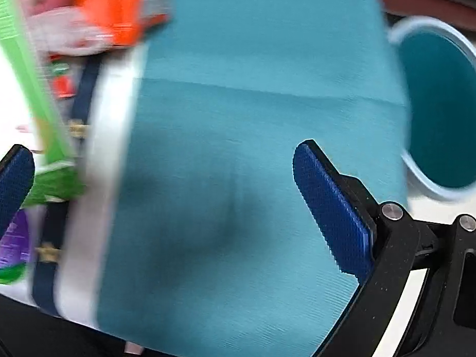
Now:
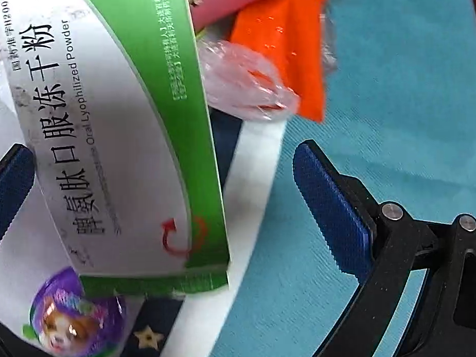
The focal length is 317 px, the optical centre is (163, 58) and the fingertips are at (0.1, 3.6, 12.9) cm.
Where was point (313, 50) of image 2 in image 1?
[129, 0]
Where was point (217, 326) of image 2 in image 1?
[102, 234]
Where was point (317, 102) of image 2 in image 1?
[131, 36]
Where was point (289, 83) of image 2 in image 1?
[109, 25]
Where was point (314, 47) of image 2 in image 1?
out of view
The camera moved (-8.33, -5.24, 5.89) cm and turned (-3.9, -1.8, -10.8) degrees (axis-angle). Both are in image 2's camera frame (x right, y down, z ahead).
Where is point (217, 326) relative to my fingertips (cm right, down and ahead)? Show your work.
In image 1: (102, 234)
Lens distortion: too large to triangulate
Depth by eye ≈ 12.7 cm
Right of the camera ≈ 3.0 cm
Down from the camera ≈ 14.9 cm
From the fingertips = (right, down, depth) − fingertips = (3.0, 14.9, 12.7) − (0.1, 3.6, 12.9) = (2.9, 11.3, -0.2) cm
If I closed now, would that point be between the fingertips? no
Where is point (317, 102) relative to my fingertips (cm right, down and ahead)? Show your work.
In image 1: (131, 36)
Lens distortion: too large to triangulate
Depth by eye ≈ 13.7 cm
Right of the camera ≈ 7.3 cm
Down from the camera ≈ 2.1 cm
From the fingertips = (right, down, depth) − fingertips = (7.3, 2.1, 13.7) − (0.1, 3.6, 12.9) = (7.2, -1.5, 0.8) cm
If I closed now, would that point be between the fingertips? no
